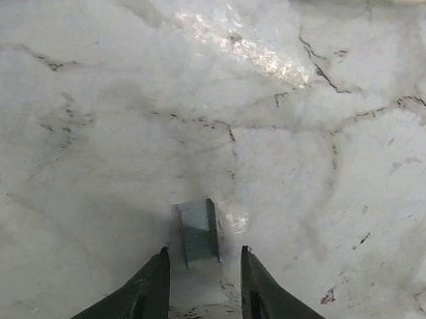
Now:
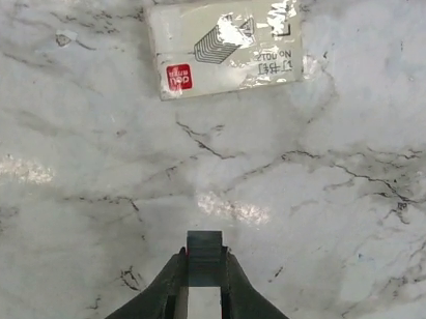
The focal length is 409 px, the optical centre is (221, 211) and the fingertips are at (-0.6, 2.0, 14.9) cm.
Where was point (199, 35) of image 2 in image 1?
out of view
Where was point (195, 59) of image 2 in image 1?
out of view
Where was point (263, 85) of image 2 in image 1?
[419, 0]
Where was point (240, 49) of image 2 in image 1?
out of view
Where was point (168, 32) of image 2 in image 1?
out of view
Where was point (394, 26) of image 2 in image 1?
out of view
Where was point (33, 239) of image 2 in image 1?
[105, 160]
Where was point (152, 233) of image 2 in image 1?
[244, 173]
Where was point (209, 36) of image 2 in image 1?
out of view
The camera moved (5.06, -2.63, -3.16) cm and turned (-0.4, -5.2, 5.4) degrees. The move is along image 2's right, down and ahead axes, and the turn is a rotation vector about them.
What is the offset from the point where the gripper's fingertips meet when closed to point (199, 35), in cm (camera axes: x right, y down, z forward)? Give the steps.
Match in image 1: out of view, so can't triangulate
Estimated depth ≈ 14.0 cm
Right of the camera = (x − centre x) × depth ÷ focal length = (199 − 221) × 14.0 ÷ 409 = -0.8 cm
Down from the camera = (y − centre y) × depth ÷ focal length = (35 − 211) × 14.0 ÷ 409 = -6.0 cm
Offset = (right, down, depth) − fingertips = (-0.8, -6.0, 14.0) − (-0.6, 2.0, 14.9) = (-0.2, -8.0, -0.9) cm
Is that point where the fingertips would close? no
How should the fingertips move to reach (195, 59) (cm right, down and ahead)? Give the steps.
Match in image 1: out of view, so can't triangulate
Estimated depth ≈ 14.2 cm
Right of the camera = (x − centre x) × depth ÷ focal length = (195 − 221) × 14.2 ÷ 409 = -0.9 cm
Down from the camera = (y − centre y) × depth ÷ focal length = (59 − 211) × 14.2 ÷ 409 = -5.3 cm
Offset = (right, down, depth) − fingertips = (-0.9, -5.3, 14.2) − (-0.6, 2.0, 14.9) = (-0.3, -7.3, -0.7) cm
Is that point where the fingertips would close? no
